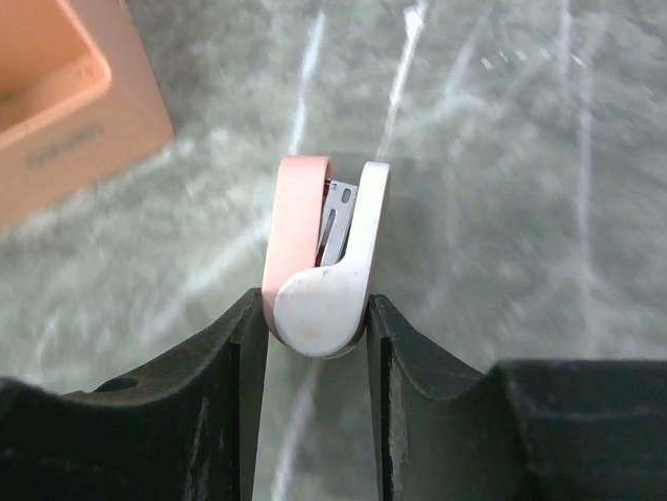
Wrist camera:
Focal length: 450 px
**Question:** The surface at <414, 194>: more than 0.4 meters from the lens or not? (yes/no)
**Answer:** no

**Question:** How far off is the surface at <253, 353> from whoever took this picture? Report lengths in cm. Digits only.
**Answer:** 11.7

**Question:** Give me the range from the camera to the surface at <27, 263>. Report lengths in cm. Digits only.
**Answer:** 18.9

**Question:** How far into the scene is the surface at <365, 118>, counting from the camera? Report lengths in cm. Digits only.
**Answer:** 17.8

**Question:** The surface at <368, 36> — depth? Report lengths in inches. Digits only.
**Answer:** 7.3

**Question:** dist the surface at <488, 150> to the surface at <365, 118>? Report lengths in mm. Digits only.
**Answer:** 49

